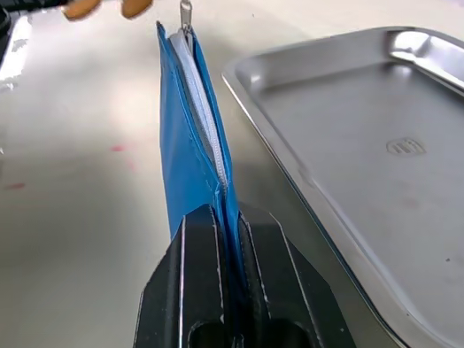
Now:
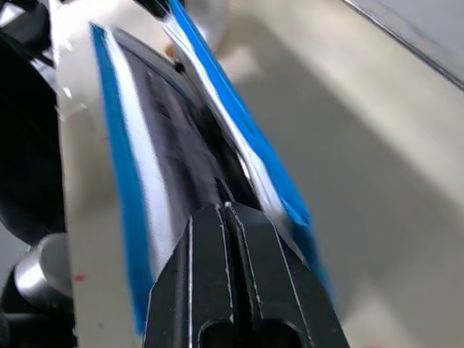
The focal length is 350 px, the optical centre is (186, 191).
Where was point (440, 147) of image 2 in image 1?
hidden
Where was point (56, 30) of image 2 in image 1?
[4, 68]
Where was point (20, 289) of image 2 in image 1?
out of view
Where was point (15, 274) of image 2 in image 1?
out of view
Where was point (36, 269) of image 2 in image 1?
out of view
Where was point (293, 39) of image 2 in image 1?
hidden
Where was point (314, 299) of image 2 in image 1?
on the gripper
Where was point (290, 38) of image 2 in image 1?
hidden
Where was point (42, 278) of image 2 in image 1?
out of view
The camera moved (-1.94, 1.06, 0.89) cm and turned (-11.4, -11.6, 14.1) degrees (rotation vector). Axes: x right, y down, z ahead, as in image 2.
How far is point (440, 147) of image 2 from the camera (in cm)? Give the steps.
In image 1: hidden, so can't triangulate
Estimated depth ≈ 15.1 cm
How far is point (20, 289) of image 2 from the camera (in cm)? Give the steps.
In image 1: out of view, so can't triangulate
Estimated depth ≈ 37.0 cm
